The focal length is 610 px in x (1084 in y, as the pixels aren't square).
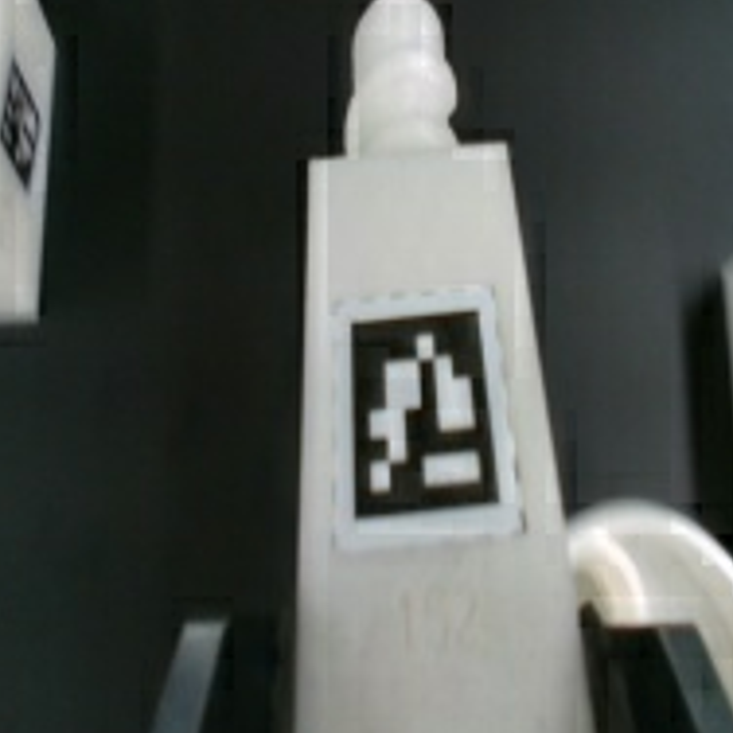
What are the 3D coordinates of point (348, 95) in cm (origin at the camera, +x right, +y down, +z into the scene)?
(-0.7, -6.0, 24.0)

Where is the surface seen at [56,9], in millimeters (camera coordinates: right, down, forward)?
(-121, -79, 247)

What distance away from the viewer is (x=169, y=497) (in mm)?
224

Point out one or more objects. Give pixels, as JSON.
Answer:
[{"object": "leg", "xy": [423, 380]}]

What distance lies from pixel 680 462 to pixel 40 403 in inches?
9.11

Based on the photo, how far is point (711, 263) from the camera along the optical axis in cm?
22.7

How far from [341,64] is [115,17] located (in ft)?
0.293

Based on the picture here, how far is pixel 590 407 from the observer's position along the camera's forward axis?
0.222m

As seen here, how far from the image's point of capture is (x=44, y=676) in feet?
0.717

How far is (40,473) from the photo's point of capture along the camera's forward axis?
22.7 cm

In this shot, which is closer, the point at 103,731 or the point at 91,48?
the point at 103,731

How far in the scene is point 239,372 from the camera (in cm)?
22.8

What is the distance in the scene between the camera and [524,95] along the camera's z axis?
23.7cm

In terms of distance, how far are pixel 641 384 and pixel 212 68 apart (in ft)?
0.579

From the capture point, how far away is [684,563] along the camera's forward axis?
0.636 feet

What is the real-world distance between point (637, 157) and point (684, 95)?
25 mm
